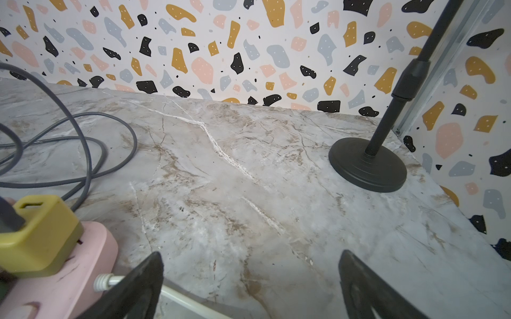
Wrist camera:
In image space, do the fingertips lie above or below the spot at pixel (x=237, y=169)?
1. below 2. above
1
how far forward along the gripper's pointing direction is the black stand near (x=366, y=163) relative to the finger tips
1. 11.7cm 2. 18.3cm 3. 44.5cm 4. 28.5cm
2
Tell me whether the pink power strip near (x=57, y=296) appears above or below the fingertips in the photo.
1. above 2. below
2
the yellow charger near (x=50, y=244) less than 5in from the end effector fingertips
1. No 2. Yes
1
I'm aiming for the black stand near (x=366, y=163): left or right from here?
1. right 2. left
1
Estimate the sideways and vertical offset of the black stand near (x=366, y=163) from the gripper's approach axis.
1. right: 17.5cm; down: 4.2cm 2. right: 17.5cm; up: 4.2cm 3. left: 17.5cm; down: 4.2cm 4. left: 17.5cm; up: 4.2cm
1
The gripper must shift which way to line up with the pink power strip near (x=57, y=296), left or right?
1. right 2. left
2
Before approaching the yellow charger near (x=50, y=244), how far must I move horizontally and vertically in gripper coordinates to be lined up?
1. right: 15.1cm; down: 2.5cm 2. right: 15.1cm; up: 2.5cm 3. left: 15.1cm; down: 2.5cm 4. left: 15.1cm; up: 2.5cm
3
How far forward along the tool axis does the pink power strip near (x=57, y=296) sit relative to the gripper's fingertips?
1.1cm.
